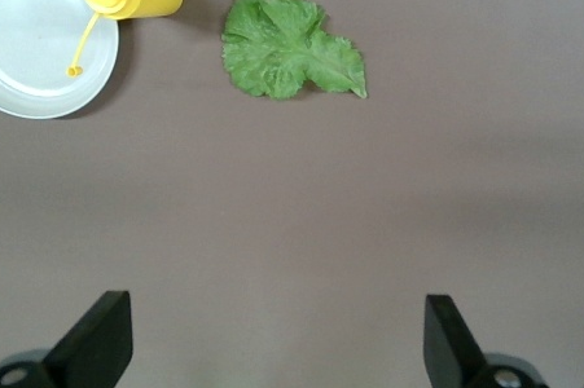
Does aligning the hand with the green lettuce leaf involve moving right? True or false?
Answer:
false
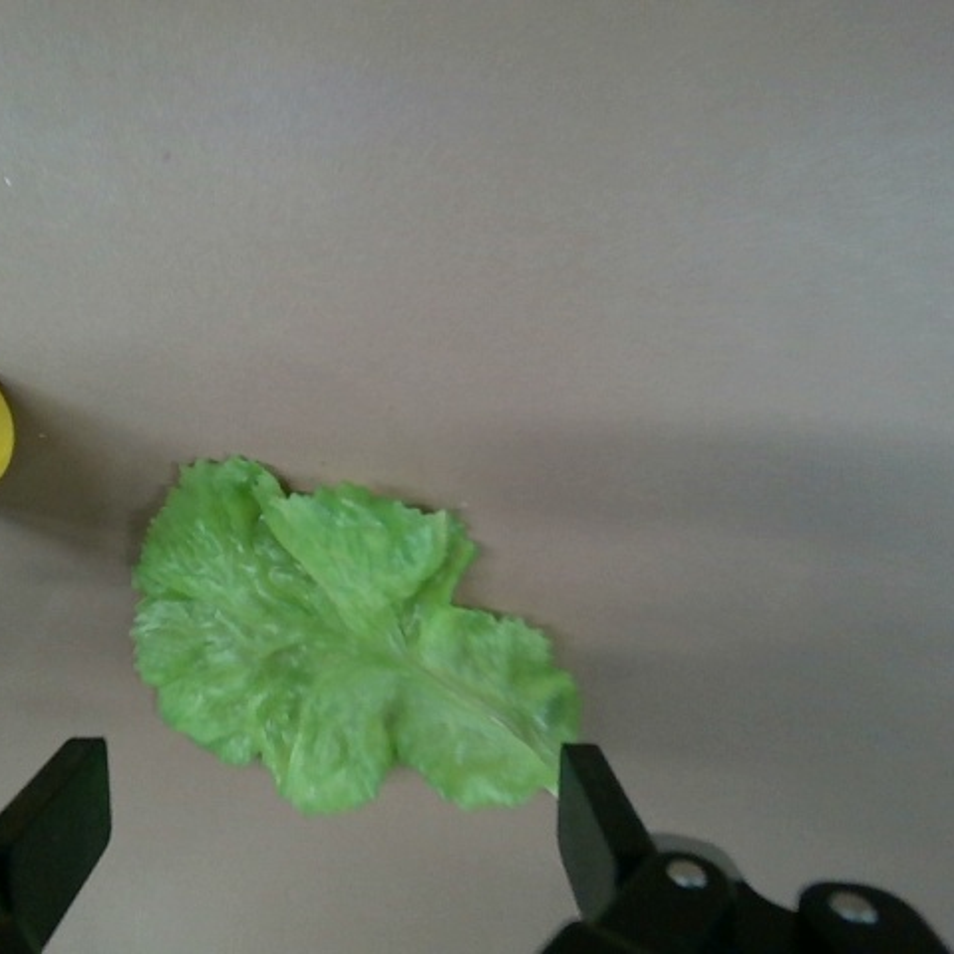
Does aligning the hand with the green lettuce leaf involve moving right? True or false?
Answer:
false
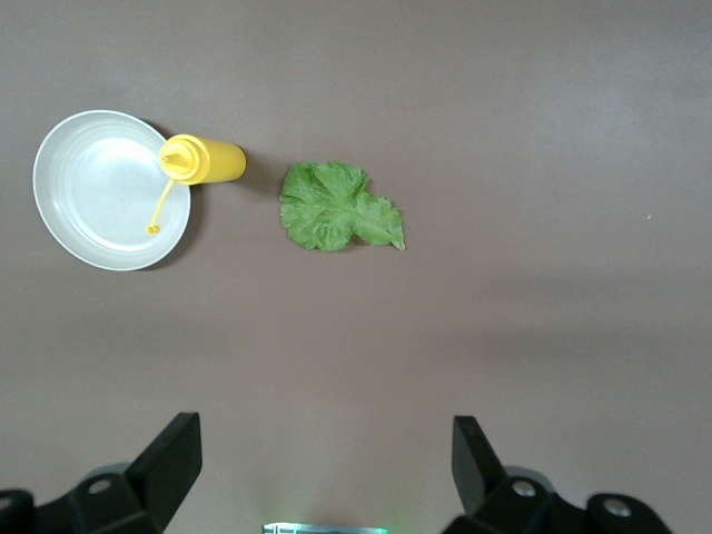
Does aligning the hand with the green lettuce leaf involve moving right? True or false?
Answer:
false
